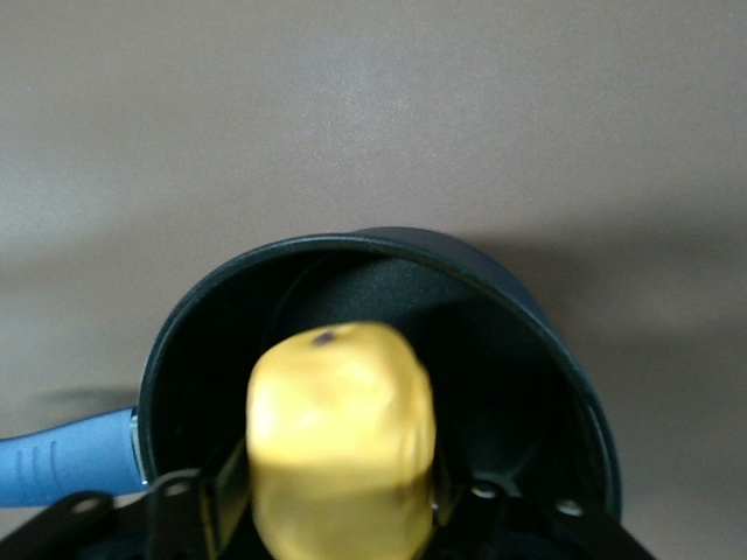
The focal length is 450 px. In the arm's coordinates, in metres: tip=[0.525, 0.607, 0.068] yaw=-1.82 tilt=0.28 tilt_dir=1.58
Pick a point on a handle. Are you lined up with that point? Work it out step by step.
Handle: pixel (53, 463)
Spot straight below the gripper: (346, 446)
Error right in the image ≈ -0.116 m
Error up in the image ≈ -0.013 m
Image right, in the arm's axes = (cos(yaw), sin(yaw)) = (cos(-1.82), sin(-1.82)) = (-0.247, -0.969)
Image up, in the arm's axes = (-sin(yaw), cos(yaw)) = (0.969, -0.247)
Move = error right × image right + error up × image up = -0.116 × (-0.247, -0.969) + (-0.013) × (0.969, -0.247) = (0.016, 0.116) m
New position = tip + move = (0.525, 0.607) + (0.016, 0.116) = (0.541, 0.723) m
Distance to move = √(0.016² + 0.116²) = 0.117 m
Lined up (within 0.02 m)? 0.117 ≥ 0.02, so no
